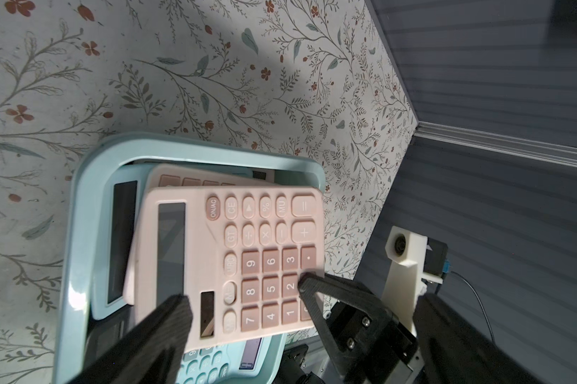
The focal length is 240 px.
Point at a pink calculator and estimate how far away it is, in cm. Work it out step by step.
Position in the image: (229, 244)
Edge pixels: (134, 268), (323, 268)
Span in the image = 323 - 134 = 189 px
Physical span ≈ 14.2 cm
Distance = focal length × physical span / span in the image = 240 × 14.2 / 189 = 18.0 cm
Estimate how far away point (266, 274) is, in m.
0.194
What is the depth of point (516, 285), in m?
0.613
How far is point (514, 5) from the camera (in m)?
0.385
